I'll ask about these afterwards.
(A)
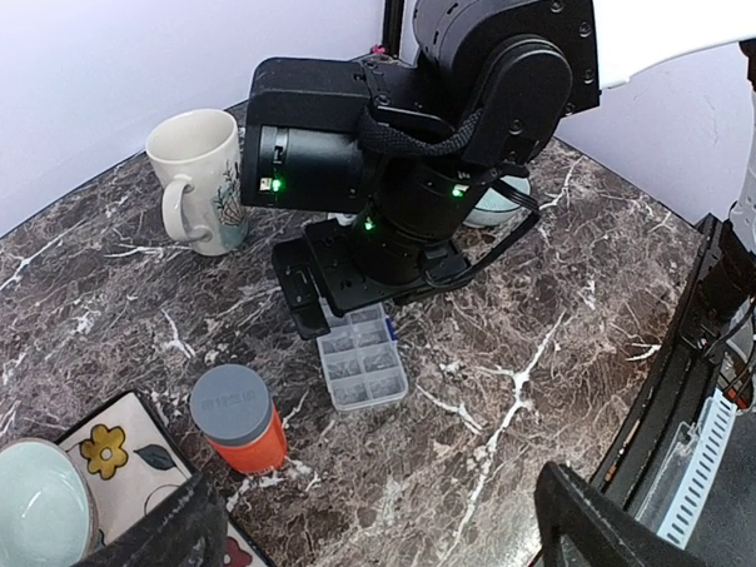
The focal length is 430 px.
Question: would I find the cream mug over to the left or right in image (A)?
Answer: left

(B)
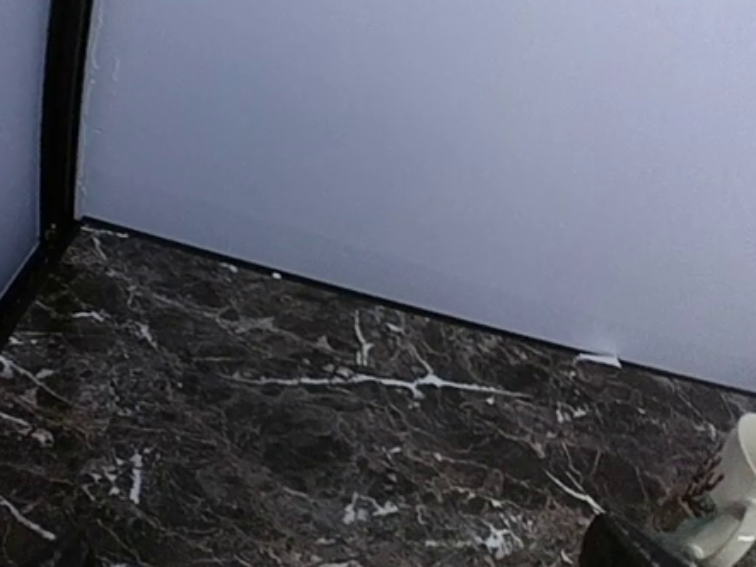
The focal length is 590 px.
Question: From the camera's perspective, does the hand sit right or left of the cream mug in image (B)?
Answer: left

